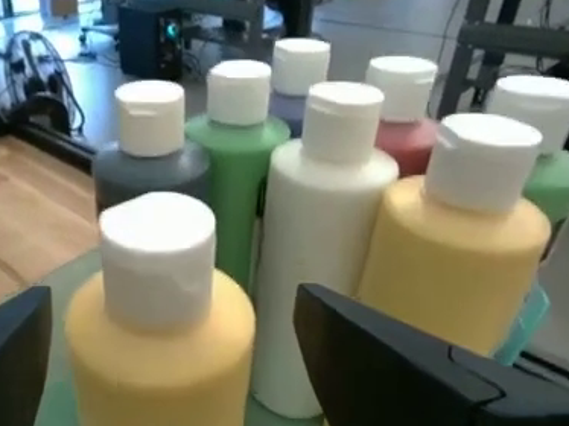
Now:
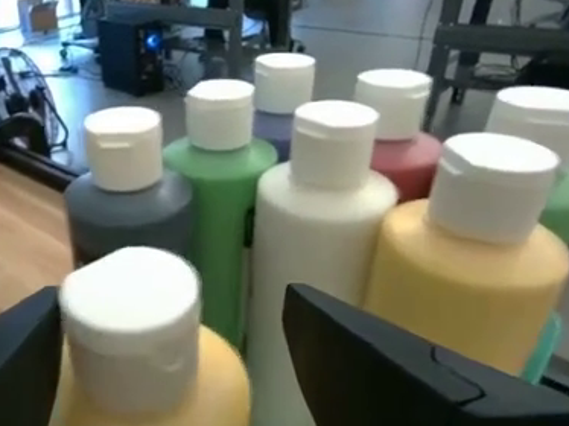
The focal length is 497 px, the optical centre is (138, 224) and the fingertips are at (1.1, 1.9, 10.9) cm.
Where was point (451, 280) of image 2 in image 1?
[441, 244]
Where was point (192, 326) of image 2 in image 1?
[208, 261]
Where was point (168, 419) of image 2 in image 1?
[181, 337]
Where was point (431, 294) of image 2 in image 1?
[423, 256]
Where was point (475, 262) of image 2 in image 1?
[464, 228]
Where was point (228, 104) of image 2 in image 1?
[247, 82]
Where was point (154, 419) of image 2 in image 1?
[170, 334]
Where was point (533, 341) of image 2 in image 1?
[515, 304]
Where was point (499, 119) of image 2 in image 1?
[497, 103]
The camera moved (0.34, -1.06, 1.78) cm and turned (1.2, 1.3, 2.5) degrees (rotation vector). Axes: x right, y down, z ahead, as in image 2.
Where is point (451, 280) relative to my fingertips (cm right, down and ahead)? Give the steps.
Same point in image 1: (441, 244)
Lens distortion: small
With the camera's turn undone = (441, 244) rotated by (-1.2, -1.3, -2.5) degrees = (427, 241)
Disparity in y = 241 − 280 = -39 px
Pixels from centre = 241 − 224 = 17 px
Depth = (focal length × move down − pixels from centre × move ahead) ÷ disparity = (497 × (-1.06) − 17 × 1.78) ÷ (-39) = (-526.82 − 30.26) ÷ (-39) = -557.08 ÷ (-39) = 14.3 cm
Right of the camera = (x − centre x) × depth ÷ focal length = (451 − 138) × 14.3 ÷ 497 = 9.0 cm
Down from the camera = (y − centre y) × depth ÷ focal length = (280 − 224) × 14.3 ÷ 497 = 1.6 cm
Offset = (right, down, depth) − fingertips = (9.0, 1.6, 14.3) − (1.1, 1.9, 10.9) = (7.9, -0.3, 3.4) cm
Between the fingers? no
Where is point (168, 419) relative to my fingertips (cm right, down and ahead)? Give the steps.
Same point in image 1: (181, 337)
Lens distortion: small
With the camera's turn undone = (181, 337) rotated by (-1.2, -1.3, -2.5) degrees = (175, 346)
Disparity in y = 346 − 419 = -73 px
Pixels from centre = 346 − 224 = 122 px
Depth = (focal length × move down − pixels from centre × move ahead) ÷ disparity = (497 × (-1.06) − 122 × 1.78) ÷ (-73) = (-526.82 − 217.16) ÷ (-73) = -743.98 ÷ (-73) = 10.2 cm
Right of the camera = (x − centre x) × depth ÷ focal length = (168 − 138) × 10.2 ÷ 497 = 0.6 cm
Down from the camera = (y − centre y) × depth ÷ focal length = (419 − 224) × 10.2 ÷ 497 = 4.0 cm
Offset = (right, down, depth) − fingertips = (0.6, 4.0, 10.2) − (1.1, 1.9, 10.9) = (-0.5, 2.1, -0.7) cm
Between the fingers? maybe
